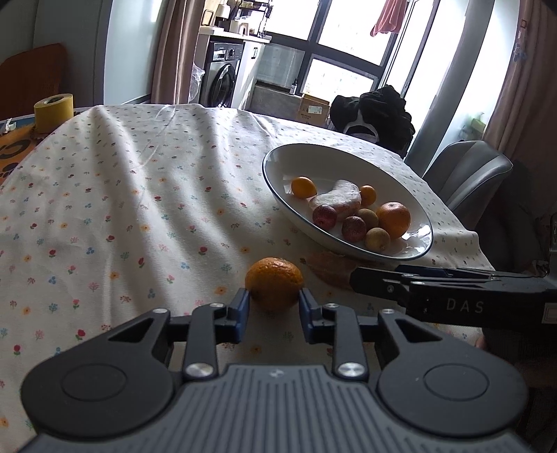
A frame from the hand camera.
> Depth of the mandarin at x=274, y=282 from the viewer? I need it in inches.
about 5.7 inches
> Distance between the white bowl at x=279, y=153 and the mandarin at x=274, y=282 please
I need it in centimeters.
about 19.3 centimeters
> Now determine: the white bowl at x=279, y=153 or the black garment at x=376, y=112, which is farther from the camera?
the black garment
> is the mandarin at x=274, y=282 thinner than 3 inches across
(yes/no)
yes
